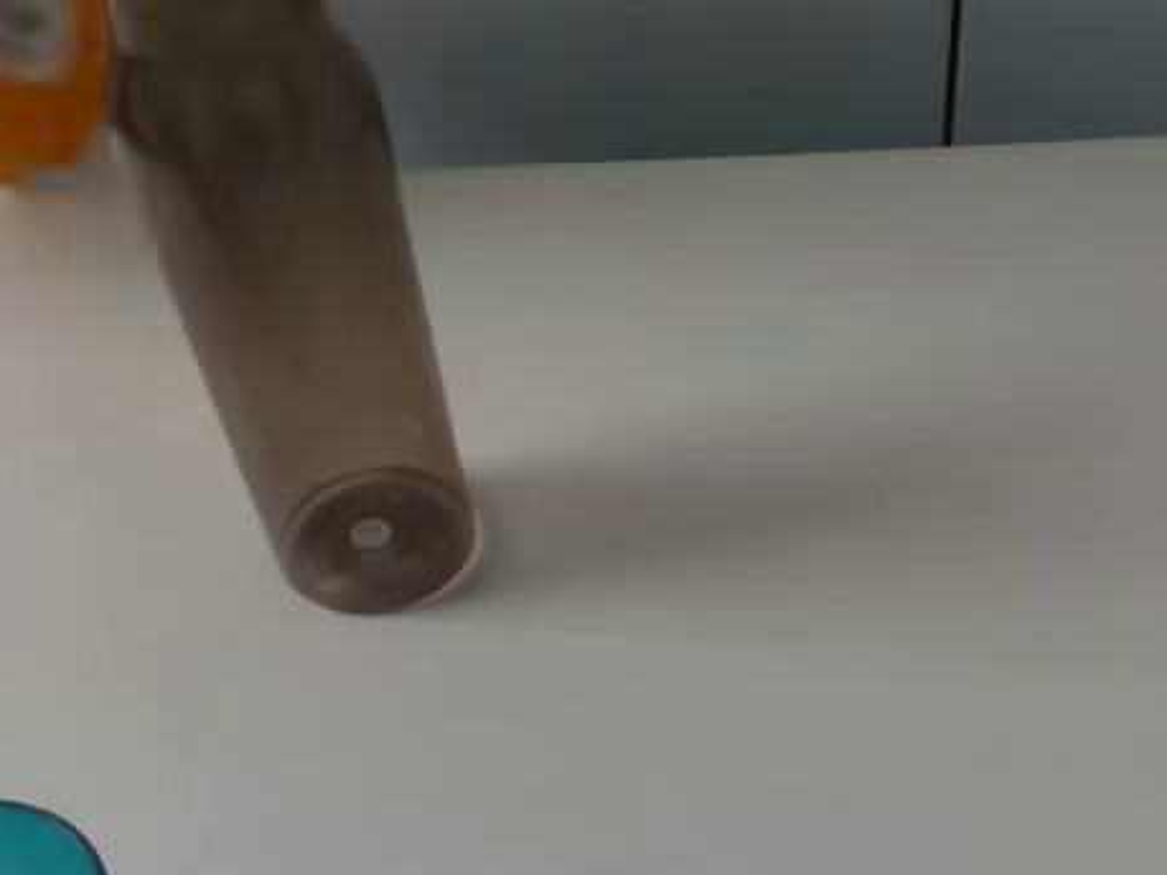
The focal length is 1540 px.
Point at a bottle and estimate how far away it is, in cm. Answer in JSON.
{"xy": [245, 103], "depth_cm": 34.6}
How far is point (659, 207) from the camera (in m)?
0.633
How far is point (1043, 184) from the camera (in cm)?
65.2
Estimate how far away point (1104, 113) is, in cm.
77.0
